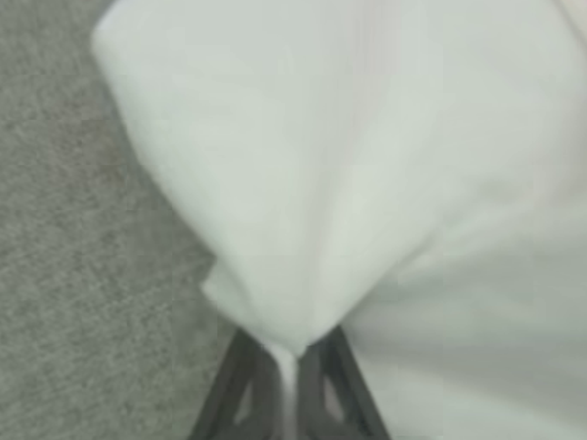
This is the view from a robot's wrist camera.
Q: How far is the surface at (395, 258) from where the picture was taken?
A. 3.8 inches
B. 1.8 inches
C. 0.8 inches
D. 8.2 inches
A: A.
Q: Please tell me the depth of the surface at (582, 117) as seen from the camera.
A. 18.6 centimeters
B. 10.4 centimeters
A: B.
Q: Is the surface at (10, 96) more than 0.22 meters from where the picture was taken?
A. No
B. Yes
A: A.
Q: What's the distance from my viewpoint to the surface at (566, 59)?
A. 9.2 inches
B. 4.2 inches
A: B.
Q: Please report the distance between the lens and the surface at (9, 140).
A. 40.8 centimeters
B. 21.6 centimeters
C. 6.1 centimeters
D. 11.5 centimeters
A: D.
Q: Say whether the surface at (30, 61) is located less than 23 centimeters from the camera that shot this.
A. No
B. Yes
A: B.
